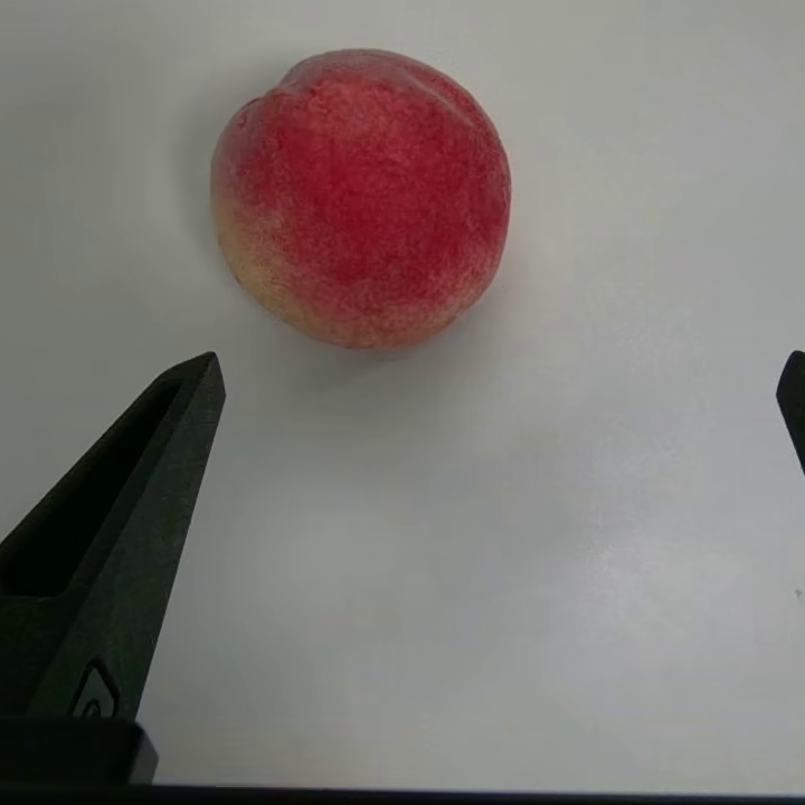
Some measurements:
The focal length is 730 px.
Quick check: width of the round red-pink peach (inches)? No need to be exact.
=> Somewhere near 3 in.
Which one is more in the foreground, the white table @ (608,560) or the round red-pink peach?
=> The round red-pink peach is closer.
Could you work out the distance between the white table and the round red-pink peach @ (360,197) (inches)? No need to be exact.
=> Somewhere around 6 in.
